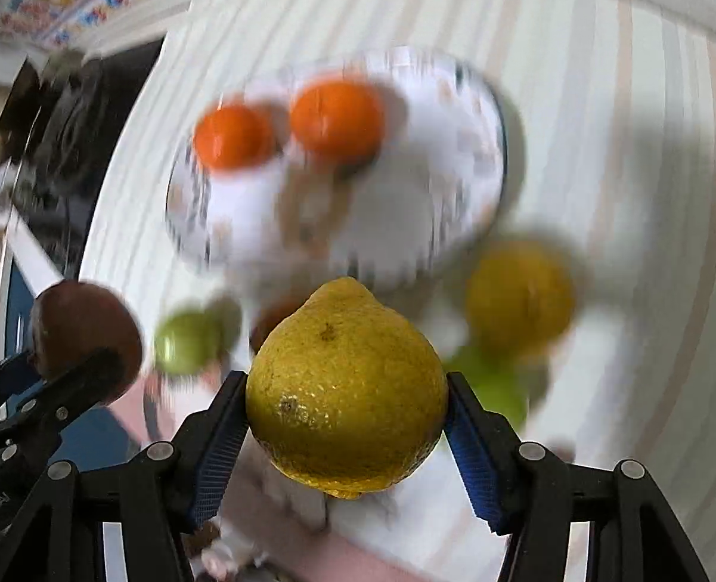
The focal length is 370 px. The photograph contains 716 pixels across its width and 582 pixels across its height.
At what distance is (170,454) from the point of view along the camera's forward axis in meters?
0.07

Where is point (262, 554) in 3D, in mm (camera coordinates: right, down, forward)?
(-82, 235, 259)

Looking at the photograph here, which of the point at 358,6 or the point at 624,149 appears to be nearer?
the point at 624,149

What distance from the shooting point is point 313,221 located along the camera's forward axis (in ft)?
0.82

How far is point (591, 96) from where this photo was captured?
18.2cm

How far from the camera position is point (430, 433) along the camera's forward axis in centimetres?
9.5

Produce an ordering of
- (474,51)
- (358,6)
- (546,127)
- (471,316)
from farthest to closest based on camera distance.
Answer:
(358,6)
(474,51)
(546,127)
(471,316)

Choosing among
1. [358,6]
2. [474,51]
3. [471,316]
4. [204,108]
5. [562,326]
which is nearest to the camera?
[562,326]

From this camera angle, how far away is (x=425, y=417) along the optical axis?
0.09m

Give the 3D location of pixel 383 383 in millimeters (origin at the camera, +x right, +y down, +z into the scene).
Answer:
(7, 23, 91)

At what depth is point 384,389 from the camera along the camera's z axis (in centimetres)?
9.0

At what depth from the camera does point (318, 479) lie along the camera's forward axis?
0.09 meters

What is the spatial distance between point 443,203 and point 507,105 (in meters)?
0.08

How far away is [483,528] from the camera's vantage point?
0.633 ft

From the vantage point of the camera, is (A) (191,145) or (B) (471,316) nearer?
(B) (471,316)

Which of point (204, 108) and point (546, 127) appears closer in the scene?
point (546, 127)

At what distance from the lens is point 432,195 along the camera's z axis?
0.22 metres

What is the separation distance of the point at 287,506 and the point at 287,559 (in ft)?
0.19

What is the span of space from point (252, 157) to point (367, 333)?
0.20 metres

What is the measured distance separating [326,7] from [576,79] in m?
0.23

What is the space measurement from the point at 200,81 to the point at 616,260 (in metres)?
0.42

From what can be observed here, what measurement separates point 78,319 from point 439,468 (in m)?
0.22

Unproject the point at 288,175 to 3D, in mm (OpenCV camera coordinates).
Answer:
(-51, -86, 262)
